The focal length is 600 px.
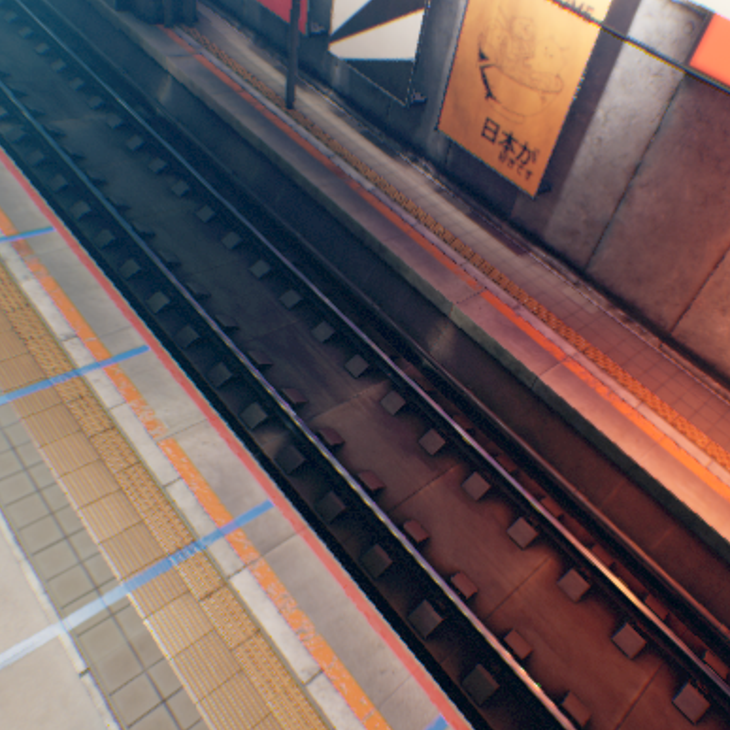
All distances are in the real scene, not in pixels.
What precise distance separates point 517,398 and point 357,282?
408cm

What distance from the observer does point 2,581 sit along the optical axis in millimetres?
6420

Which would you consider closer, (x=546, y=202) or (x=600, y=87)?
(x=600, y=87)

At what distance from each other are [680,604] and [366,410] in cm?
569

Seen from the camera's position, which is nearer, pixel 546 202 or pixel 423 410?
pixel 423 410

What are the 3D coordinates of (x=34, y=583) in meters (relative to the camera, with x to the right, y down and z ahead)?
(-3.22, 2.17, 6.46)

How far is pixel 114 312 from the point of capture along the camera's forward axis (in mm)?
9193

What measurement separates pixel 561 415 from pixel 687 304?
3.08m

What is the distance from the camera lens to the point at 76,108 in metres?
15.3

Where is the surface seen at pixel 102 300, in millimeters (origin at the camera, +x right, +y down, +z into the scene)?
(-3721, -932, 9313)

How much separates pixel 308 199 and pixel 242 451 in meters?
6.80

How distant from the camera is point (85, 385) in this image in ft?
26.9

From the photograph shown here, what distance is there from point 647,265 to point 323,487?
6757 mm

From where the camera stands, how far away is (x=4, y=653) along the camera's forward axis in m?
5.98

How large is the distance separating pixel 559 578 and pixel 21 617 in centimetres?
653

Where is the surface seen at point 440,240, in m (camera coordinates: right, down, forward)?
(1.54, -2.45, 11.76)

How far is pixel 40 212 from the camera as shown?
10.5 metres

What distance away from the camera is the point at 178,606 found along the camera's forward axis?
21.2 feet

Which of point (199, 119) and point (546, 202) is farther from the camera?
point (199, 119)

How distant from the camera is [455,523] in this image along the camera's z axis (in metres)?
8.91

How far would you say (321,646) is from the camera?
20.8 feet

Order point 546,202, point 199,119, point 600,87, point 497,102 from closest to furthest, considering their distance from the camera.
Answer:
point 600,87, point 497,102, point 546,202, point 199,119

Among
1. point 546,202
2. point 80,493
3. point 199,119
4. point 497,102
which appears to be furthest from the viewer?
point 199,119
